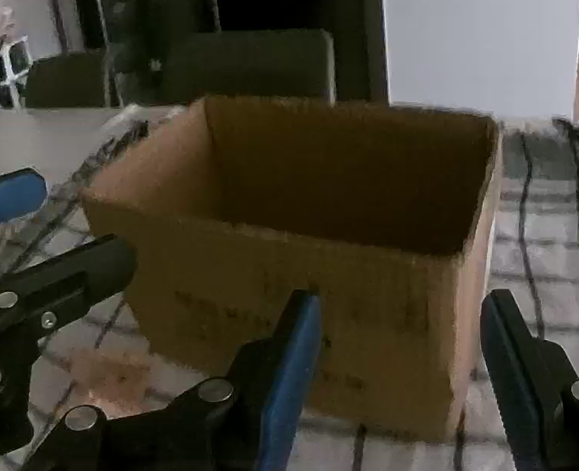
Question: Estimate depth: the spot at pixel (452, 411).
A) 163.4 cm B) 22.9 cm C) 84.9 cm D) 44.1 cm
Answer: B)

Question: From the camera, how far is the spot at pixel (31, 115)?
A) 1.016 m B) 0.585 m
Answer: A)

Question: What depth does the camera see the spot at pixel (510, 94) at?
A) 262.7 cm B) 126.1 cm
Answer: B)

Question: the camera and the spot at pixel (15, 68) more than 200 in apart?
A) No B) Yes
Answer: A)

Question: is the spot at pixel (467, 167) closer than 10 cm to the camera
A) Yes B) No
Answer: B)

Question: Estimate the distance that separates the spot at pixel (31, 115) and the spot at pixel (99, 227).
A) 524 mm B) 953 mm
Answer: B)

